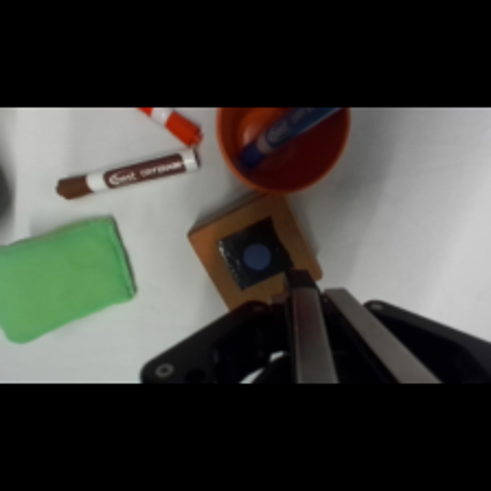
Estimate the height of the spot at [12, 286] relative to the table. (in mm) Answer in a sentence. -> It's 57 mm up.
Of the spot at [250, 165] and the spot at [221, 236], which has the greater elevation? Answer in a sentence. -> The spot at [221, 236] is higher.
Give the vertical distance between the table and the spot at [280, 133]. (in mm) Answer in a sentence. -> Its height is 61 mm.
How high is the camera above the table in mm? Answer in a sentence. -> It's 257 mm up.
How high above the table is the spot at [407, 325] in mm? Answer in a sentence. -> Its height is 171 mm.
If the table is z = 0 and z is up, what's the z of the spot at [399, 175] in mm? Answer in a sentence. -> Its height is 0 mm.
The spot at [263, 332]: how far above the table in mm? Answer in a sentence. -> It's 158 mm up.
